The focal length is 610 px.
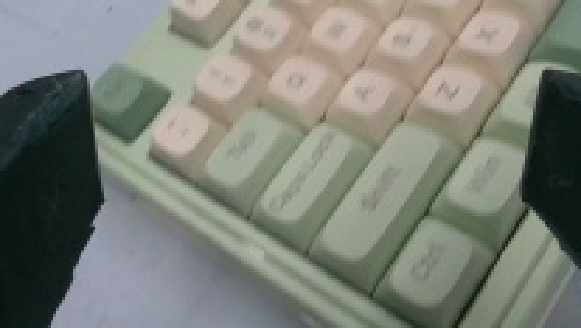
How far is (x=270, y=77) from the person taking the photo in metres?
0.171

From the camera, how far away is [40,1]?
11.18 inches

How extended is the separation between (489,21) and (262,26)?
0.062 metres

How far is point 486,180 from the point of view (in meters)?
0.135

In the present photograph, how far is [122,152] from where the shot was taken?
0.177 metres

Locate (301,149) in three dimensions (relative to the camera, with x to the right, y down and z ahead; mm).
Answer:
(3, -4, 153)

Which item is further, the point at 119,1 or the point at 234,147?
the point at 119,1

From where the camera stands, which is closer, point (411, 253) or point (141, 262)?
point (411, 253)

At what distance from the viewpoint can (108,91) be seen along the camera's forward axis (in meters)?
0.176

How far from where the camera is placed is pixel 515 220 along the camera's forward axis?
0.441 ft

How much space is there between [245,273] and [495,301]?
6.0 centimetres

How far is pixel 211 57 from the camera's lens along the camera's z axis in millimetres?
184

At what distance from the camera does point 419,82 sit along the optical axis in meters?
0.156

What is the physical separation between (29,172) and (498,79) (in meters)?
0.111

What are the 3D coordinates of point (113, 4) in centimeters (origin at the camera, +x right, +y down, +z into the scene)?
(-7.7, -7.0, 26.3)

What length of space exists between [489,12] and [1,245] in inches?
5.05

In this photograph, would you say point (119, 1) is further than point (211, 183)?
Yes

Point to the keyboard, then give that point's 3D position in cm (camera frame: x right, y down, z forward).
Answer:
(416, 79), at (3.2, -2.2, 15.6)
